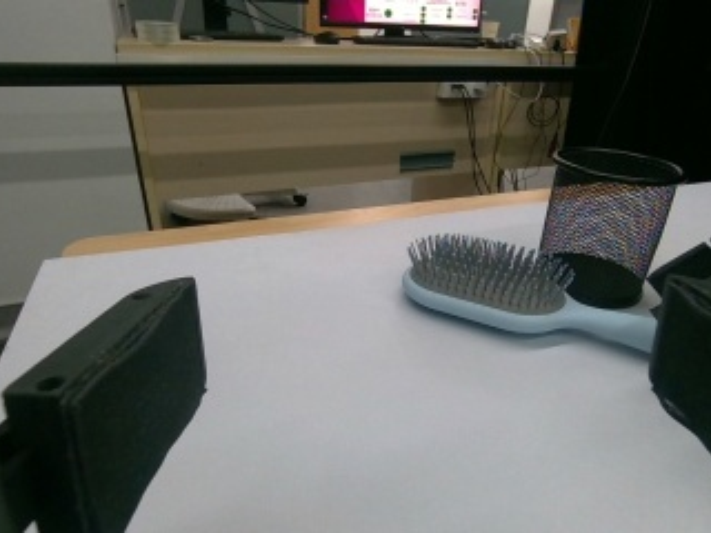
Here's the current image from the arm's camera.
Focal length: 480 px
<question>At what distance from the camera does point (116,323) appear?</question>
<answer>3.0 inches</answer>
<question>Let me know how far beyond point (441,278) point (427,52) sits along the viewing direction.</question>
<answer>45.7 inches</answer>
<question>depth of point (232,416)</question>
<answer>9.6 inches</answer>
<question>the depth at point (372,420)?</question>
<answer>9.6 inches</answer>
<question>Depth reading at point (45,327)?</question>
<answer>12.2 inches</answer>
